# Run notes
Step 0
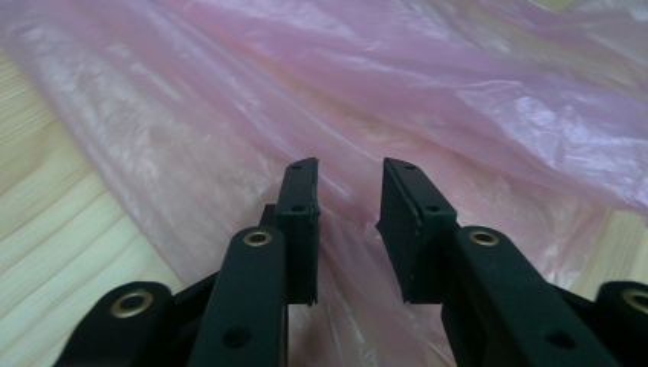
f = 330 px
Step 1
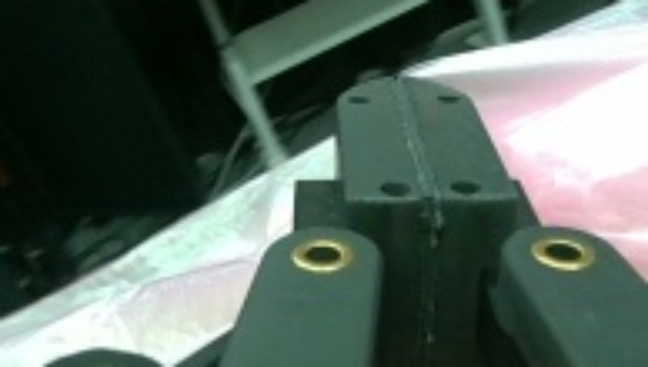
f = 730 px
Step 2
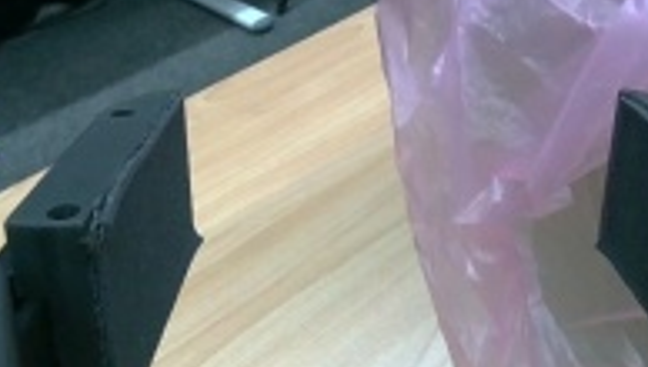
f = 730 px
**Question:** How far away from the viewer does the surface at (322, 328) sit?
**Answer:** The surface at (322, 328) has a depth from the camera of 0.326 m.

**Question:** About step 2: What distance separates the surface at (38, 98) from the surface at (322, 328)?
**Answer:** The segment joining the surface at (38, 98) and the surface at (322, 328) has a length of 1.628 m.

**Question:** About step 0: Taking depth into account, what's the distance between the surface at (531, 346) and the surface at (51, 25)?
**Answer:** As the crow flies, the surface at (531, 346) to the surface at (51, 25) is 0.208 m.

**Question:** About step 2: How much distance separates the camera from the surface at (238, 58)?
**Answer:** Seen from the camera, the surface at (238, 58) lies at a depth of 1.830 m.

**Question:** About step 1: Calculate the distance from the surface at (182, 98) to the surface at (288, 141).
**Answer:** The surface at (288, 141) lies at a distance from the surface at (182, 98) of about 0.331 m.

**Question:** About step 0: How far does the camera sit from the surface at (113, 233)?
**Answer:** The surface at (113, 233) is at a depth of 0.126 m.

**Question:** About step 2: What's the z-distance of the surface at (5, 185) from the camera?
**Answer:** Seen from the camera, the surface at (5, 185) lies at a depth of 1.512 m.

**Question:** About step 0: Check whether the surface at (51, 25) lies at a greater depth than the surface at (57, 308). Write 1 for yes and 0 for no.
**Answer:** 1

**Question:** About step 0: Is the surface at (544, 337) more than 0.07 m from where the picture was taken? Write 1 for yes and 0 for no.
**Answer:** 0

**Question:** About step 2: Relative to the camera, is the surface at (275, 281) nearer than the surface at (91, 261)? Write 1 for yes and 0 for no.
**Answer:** 0

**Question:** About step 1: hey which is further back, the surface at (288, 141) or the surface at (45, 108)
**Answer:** Of the surface at (288, 141) and the surface at (45, 108), the more remote from the camera is the surface at (288, 141).

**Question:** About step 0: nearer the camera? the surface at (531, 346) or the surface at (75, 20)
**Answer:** Between the surface at (531, 346) and the surface at (75, 20), the one that comes first in depth is the surface at (531, 346).

